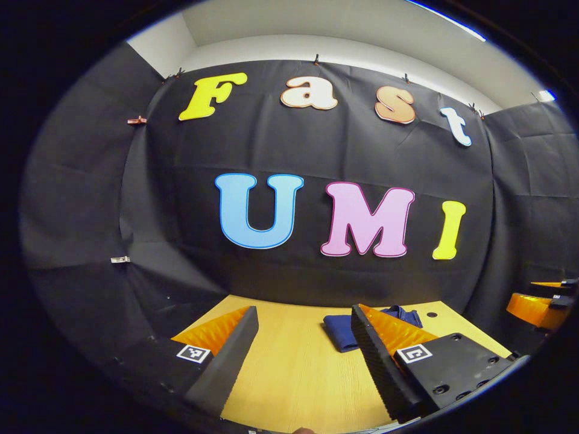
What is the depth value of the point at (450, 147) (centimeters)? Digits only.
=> 68.0
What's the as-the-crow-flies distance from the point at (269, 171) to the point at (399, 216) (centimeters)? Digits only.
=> 59.7
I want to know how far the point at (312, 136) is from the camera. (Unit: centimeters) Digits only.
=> 75.2
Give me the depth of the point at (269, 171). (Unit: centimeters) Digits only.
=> 77.9
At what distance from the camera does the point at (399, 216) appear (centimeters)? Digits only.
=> 73.2
